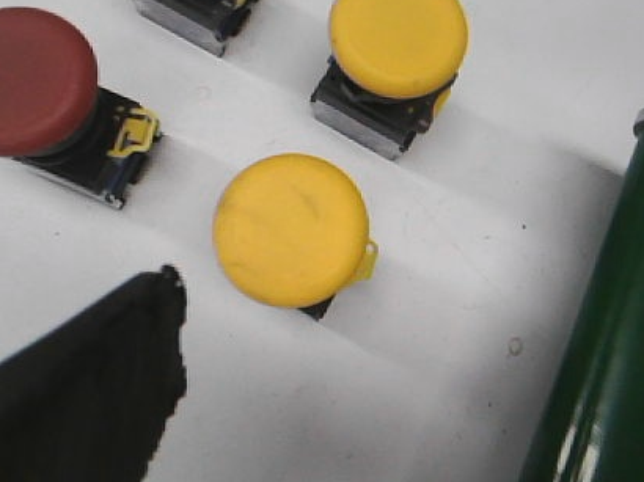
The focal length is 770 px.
### Along the camera's left-right direction, which way would the yellow button at (x=399, y=24) have to move to get closer to the red button at (x=14, y=74): left or right?
left

### Which border of the frame, left or right, lies furthest from the red button at (x=14, y=74)?
right

